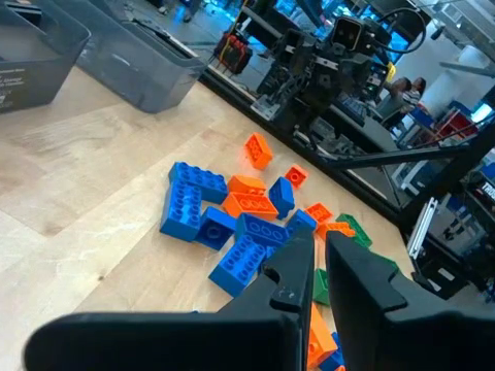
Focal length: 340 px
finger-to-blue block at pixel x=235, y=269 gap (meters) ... 0.212
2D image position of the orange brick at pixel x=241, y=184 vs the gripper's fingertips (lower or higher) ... higher
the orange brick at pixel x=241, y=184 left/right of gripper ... left
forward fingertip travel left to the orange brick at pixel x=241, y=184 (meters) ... 0.296
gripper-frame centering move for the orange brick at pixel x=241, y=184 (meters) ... left: 0.068 / down: 0.083
